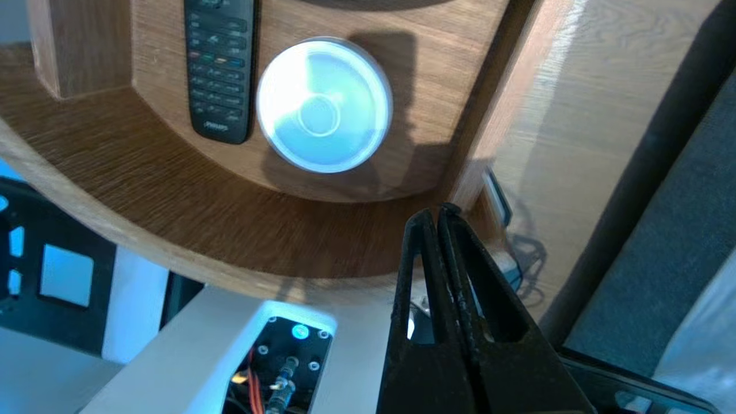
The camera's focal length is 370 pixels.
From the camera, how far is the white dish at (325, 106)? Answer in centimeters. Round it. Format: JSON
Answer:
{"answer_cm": 22}
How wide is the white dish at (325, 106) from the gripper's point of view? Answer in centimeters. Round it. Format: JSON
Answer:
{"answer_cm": 8}
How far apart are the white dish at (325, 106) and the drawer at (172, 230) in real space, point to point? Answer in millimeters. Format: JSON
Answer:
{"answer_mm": 125}
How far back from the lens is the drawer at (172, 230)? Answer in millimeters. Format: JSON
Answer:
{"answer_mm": 234}
